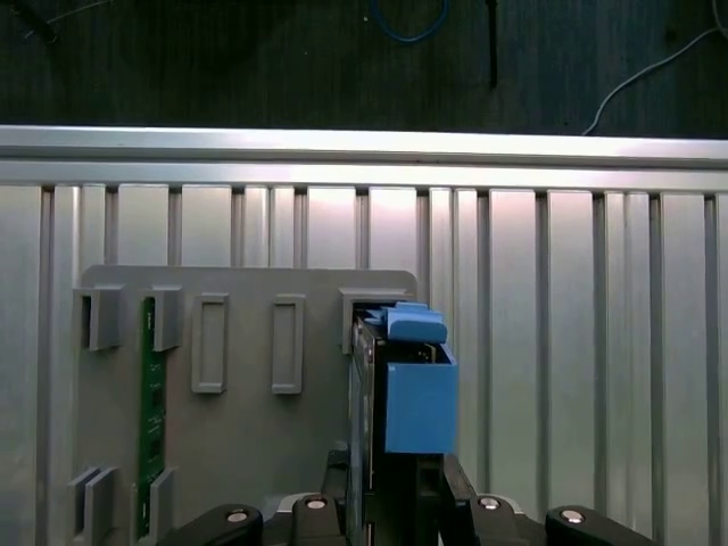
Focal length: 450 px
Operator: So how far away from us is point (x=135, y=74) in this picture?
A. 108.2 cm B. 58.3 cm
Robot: A. 108.2 cm
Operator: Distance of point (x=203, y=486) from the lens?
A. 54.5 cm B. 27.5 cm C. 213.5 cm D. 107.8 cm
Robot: B. 27.5 cm
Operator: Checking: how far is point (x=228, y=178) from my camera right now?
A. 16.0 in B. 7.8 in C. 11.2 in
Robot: C. 11.2 in
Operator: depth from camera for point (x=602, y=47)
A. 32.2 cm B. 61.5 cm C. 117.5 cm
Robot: C. 117.5 cm
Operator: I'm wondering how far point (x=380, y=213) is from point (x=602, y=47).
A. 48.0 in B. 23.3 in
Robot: A. 48.0 in
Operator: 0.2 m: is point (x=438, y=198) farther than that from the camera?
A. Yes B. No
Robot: A. Yes
